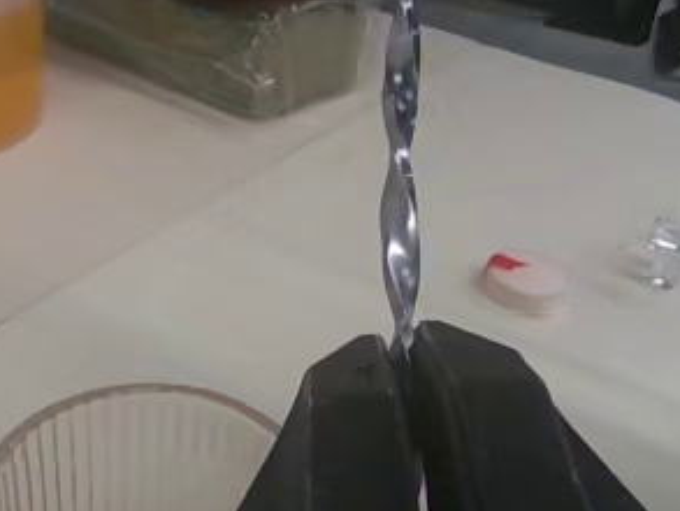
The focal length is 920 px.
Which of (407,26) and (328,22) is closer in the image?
(407,26)

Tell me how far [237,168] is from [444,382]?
1.421ft

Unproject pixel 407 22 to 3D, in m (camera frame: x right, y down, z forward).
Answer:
(0.008, -0.029, 0.117)

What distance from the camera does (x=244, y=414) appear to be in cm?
20.3

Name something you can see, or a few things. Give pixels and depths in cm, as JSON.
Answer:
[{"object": "small white round cap", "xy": [523, 282], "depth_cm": 41.9}]

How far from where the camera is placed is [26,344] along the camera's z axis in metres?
0.35

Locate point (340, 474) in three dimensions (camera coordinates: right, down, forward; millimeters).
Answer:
(0, 16, 67)

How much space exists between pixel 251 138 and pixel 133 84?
0.317ft

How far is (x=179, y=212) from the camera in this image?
0.45 metres

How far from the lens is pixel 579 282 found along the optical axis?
44.4cm

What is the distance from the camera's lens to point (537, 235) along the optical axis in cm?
47.8

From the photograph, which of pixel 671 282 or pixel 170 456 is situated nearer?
pixel 170 456

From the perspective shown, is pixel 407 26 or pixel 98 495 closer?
pixel 407 26

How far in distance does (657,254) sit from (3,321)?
0.30 meters

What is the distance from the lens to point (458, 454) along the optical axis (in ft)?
0.23

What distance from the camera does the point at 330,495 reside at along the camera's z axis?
0.07 meters

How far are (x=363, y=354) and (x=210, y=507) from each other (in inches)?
5.59

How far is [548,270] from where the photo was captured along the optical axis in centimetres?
43.0
